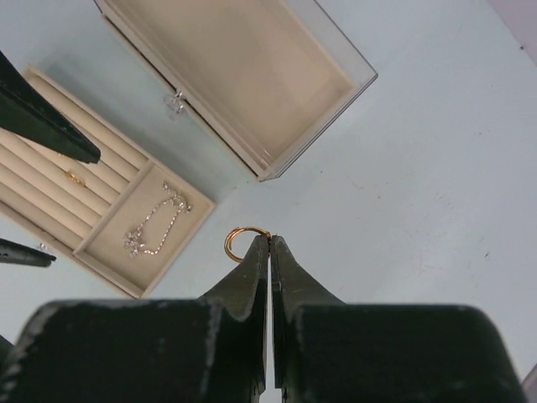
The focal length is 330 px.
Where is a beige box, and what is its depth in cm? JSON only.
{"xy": [82, 218], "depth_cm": 34.0}
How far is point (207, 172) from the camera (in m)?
0.375
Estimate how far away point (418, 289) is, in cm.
42.5
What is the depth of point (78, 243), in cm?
33.9
